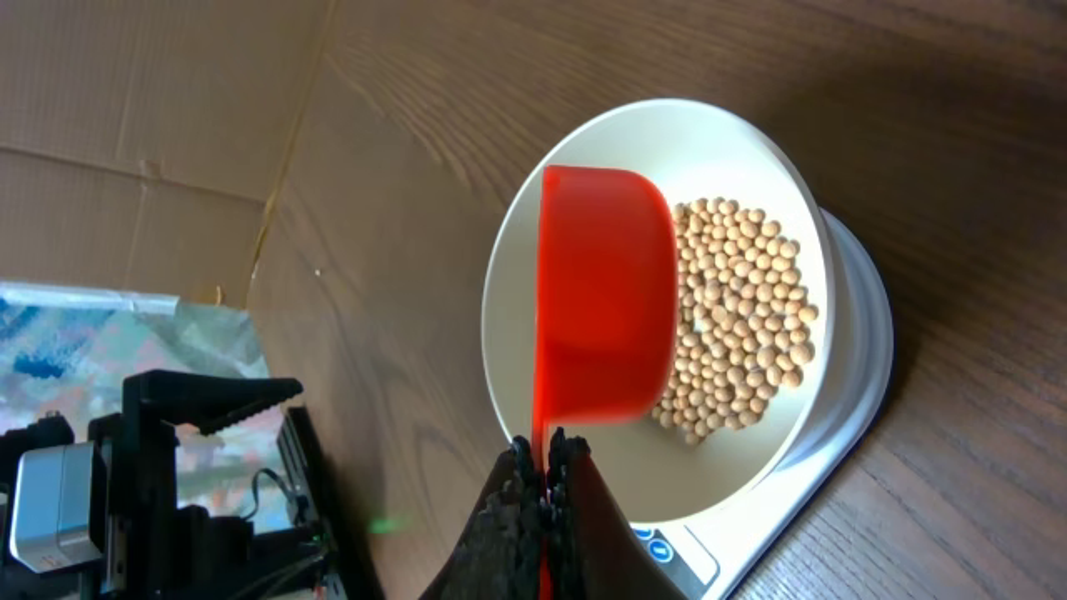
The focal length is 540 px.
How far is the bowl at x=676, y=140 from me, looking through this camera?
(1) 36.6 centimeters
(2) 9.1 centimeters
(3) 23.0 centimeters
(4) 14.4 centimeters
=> (3)
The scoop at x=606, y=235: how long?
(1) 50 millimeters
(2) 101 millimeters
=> (1)
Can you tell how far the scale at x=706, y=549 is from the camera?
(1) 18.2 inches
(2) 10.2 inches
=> (2)
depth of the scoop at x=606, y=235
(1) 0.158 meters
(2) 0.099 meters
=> (2)
